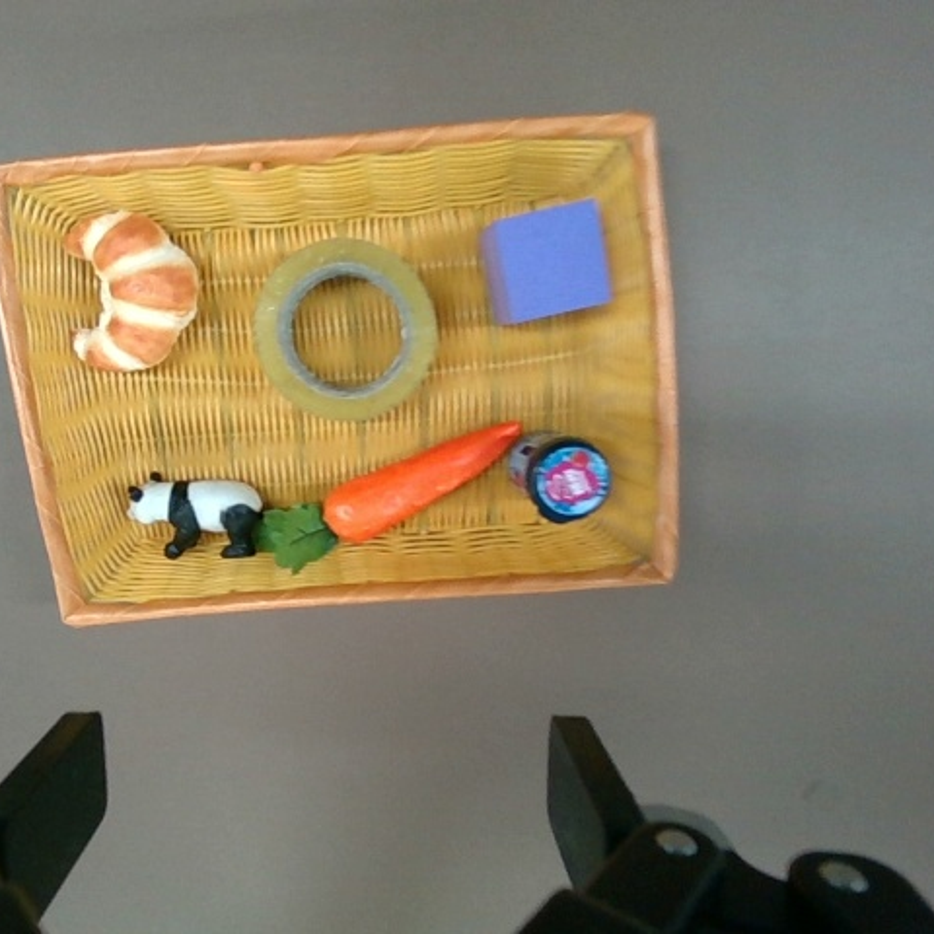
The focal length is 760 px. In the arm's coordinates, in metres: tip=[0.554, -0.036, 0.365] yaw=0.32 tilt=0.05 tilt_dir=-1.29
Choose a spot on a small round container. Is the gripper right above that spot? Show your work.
Small round container: pixel (555, 467)
Where the gripper would land: (359, 498)
Gap right in the image ~ 0.116 m
Gap up in the image ~ 0.025 m
Image right, in the arm's axes = (cos(yaw), sin(yaw)) = (cos(0.32), sin(0.32)) = (0.949, 0.315)
Image up, in the arm's axes = (-sin(yaw), cos(yaw)) = (-0.315, 0.949)
Move = gap right * image right + gap up * image up = 0.116 * (0.949, 0.315) + 0.025 * (-0.315, 0.949) = (0.102, 0.060) m
New position = tip + move = (0.554, -0.036) + (0.102, 0.060) = (0.656, 0.024) m
Length of the move = sqrt(0.102**2 + 0.060**2) = 0.118 m
Lined up (within 0.02 m)? 0.118 >= 0.02, so no
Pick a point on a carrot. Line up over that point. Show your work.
Carrot: pixel (370, 504)
Where the gripper would land: (359, 498)
Gap right in the image ~ 0.007 m
Gap up in the image ~ -0.004 m
Image right, in the arm's axes = (cos(yaw), sin(yaw)) = (cos(0.32), sin(0.32)) = (0.949, 0.315)
Image up, in the arm's axes = (-sin(yaw), cos(yaw)) = (-0.315, 0.949)
Move = gap right * image right + gap up * image up = 0.007 * (0.949, 0.315) + (-0.004) * (-0.315, 0.949) = (0.008, -0.002) m
New position = tip + move = (0.554, -0.036) + (0.008, -0.002) = (0.562, -0.038) m
Length of the move = sqrt(0.008**2 + (-0.002)**2) = 0.008 m
Already lined up (within 0.02 m)? 0.008 < 0.02, so yes
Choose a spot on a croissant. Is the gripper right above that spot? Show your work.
Croissant: pixel (148, 281)
Where the gripper would land: (359, 498)
Gap right in the image ~ -0.125 m
Gap up in the image ~ 0.139 m
Image right, in the arm's axes = (cos(yaw), sin(yaw)) = (cos(0.32), sin(0.32)) = (0.949, 0.315)
Image up, in the arm's axes = (-sin(yaw), cos(yaw)) = (-0.315, 0.949)
Move = gap right * image right + gap up * image up = -0.125 * (0.949, 0.315) + 0.139 * (-0.315, 0.949) = (-0.162, 0.093) m
New position = tip + move = (0.554, -0.036) + (-0.162, 0.093) = (0.392, 0.057) m
Length of the move = sqrt((-0.162)**2 + 0.093**2) = 0.187 m
Lined up (within 0.02 m)? 0.187 >= 0.02, so no
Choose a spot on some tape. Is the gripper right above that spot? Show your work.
Tape: pixel (335, 257)
Where the gripper would land: (359, 498)
Gap right in the image ~ -0.011 m
Gap up in the image ~ 0.151 m
Image right, in the arm's axes = (cos(yaw), sin(yaw)) = (cos(0.32), sin(0.32)) = (0.949, 0.315)
Image up, in the arm's axes = (-sin(yaw), cos(yaw)) = (-0.315, 0.949)
Move = gap right * image right + gap up * image up = -0.011 * (0.949, 0.315) + 0.151 * (-0.315, 0.949) = (-0.058, 0.140) m
New position = tip + move = (0.554, -0.036) + (-0.058, 0.140) = (0.496, 0.104) m
Length of the move = sqrt((-0.058)**2 + 0.140**2) = 0.152 m
Lined up (within 0.02 m)? 0.152 >= 0.02, so no
